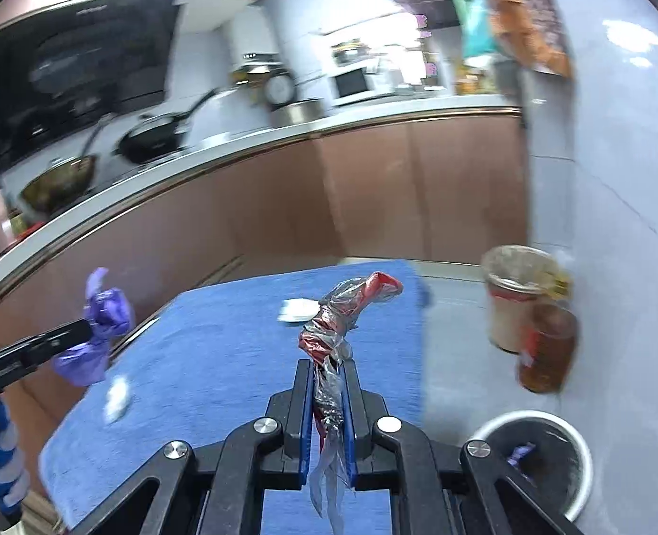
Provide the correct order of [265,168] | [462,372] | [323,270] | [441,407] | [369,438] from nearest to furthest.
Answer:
[369,438] < [323,270] < [441,407] < [462,372] < [265,168]

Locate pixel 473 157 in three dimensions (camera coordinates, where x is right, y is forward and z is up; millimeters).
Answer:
(544, 955, 425)

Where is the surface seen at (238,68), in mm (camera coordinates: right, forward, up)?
(-525, 1380, 1200)

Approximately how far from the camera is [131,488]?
41 millimetres

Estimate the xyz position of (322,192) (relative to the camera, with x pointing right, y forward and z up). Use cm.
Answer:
(-2.9, 134.4, 35.2)

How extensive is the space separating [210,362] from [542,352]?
777 millimetres

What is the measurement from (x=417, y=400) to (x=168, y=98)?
1.630m

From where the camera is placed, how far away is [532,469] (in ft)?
1.201

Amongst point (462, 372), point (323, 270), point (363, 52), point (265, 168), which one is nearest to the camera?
point (323, 270)

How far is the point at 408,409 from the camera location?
0.270 meters

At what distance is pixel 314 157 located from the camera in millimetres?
1284

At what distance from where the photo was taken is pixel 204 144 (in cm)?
121.9

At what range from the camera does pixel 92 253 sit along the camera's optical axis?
21.91 inches

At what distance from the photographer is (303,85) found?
1678 mm

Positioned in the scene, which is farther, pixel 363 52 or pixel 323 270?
pixel 363 52

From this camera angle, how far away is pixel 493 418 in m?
0.628

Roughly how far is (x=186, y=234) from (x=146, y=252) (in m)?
0.142

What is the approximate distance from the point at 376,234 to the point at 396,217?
0.472 feet

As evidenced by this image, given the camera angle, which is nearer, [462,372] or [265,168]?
[462,372]

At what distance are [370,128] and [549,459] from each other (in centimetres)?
123.9

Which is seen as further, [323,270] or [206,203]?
[206,203]

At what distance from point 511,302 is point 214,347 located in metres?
0.765

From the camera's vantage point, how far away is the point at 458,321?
1020 millimetres
